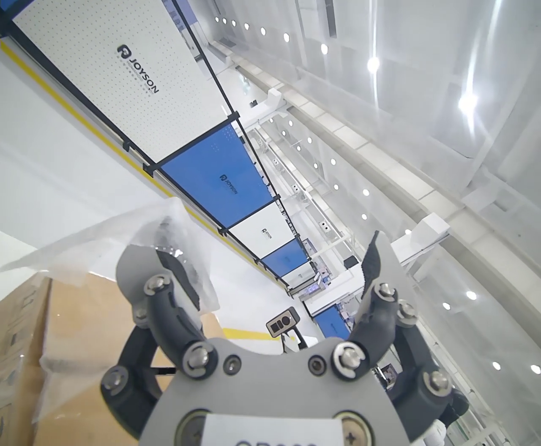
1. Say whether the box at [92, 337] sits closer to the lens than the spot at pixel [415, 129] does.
Yes.
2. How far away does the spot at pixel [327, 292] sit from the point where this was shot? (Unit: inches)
269.0 inches, roughly.
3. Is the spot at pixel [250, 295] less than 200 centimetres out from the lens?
No.
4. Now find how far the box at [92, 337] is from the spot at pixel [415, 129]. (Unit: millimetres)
Somewhere around 8562 millimetres.
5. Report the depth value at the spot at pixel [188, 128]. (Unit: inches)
81.0 inches or so.
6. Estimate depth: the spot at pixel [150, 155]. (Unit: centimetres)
Around 209.0 centimetres.
